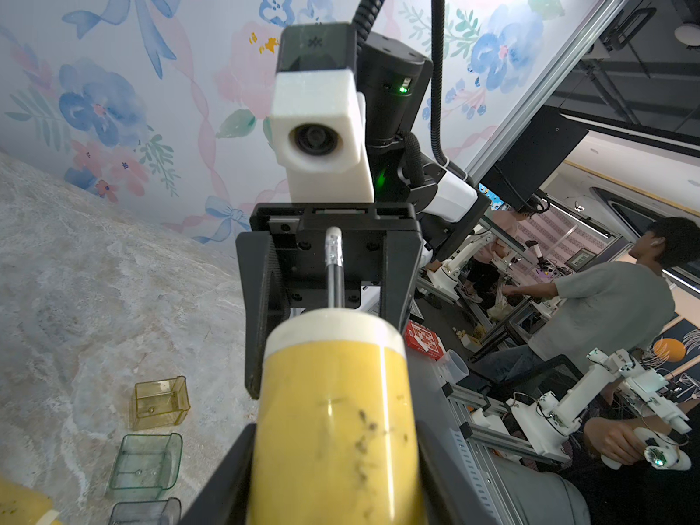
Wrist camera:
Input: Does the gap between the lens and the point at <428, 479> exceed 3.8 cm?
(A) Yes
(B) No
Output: (A)
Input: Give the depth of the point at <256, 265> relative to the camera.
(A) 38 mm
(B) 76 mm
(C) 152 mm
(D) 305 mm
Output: (C)
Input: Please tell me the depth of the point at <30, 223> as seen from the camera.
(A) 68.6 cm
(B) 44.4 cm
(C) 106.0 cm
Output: (B)
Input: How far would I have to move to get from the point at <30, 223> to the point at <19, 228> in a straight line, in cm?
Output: 1.8 cm
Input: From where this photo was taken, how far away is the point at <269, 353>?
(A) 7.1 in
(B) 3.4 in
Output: (B)
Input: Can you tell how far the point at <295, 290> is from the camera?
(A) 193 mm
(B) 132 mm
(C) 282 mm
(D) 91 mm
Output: (A)
